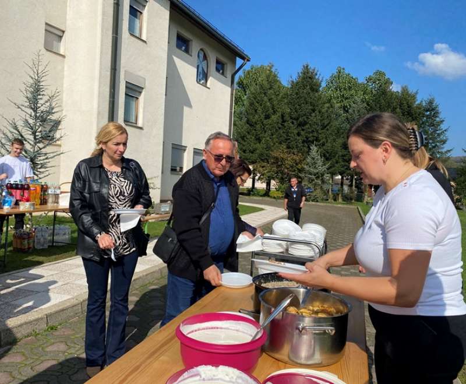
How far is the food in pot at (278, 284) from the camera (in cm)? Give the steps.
Endpoints: (260, 285), (298, 284)
Actual span ≈ 21.4 cm
Span in pixels = √((298 - 260)² + (285 - 284)²) = 38 px
Focal length ≈ 390 px
Depth = focal length · actual span / span in pixels = 390 · 21.4 / 38 = 219.6 cm
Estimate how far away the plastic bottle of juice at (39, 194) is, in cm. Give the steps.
Endpoints: (38, 183), (38, 205)
Actual span ≈ 37.4 cm
Span in pixels = 205 - 183 = 22 px
Depth = focal length · actual span / span in pixels = 390 · 37.4 / 22 = 663.0 cm
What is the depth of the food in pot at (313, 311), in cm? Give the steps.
Endpoints: (286, 311), (339, 311)
Actual span ≈ 24.8 cm
Span in pixels = 339 - 286 = 53 px
Depth = focal length · actual span / span in pixels = 390 · 24.8 / 53 = 182.5 cm
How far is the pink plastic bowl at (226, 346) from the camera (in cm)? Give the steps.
Endpoints: (176, 338), (266, 338)
Actual span ≈ 31.0 cm
Span in pixels = 266 - 176 = 90 px
Depth = focal length · actual span / span in pixels = 390 · 31.0 / 90 = 134.3 cm
